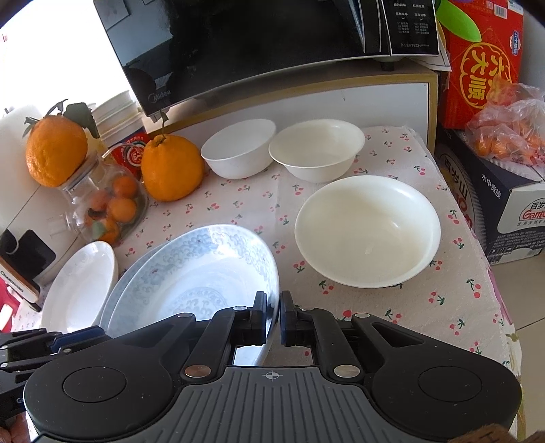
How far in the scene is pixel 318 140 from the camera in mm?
316

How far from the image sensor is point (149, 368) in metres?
0.054

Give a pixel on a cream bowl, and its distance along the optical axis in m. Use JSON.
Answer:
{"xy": [317, 148], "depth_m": 0.320}

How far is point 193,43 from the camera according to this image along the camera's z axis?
0.254 m

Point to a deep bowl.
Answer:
(238, 148)

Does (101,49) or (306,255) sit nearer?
(306,255)

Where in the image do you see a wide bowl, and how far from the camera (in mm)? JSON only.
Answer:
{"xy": [368, 232], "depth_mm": 228}

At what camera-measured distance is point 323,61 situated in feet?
0.879

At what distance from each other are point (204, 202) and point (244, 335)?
271 millimetres

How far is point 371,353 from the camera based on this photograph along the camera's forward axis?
0.220ft

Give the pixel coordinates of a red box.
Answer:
(484, 61)

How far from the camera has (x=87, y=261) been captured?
0.305m

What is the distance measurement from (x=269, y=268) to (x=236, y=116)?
0.321 meters

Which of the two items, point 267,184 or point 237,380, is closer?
point 237,380

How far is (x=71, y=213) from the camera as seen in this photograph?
0.289 m

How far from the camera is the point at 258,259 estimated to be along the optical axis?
16.3 centimetres

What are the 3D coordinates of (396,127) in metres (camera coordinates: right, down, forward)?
(0.185, -0.161, 0.326)

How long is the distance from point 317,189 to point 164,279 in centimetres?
19.3

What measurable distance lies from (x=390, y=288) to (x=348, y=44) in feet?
0.955

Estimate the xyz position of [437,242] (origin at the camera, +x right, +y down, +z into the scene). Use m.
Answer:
(0.118, 0.005, 0.155)

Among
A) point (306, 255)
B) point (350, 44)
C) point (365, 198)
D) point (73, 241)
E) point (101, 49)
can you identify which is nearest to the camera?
point (306, 255)
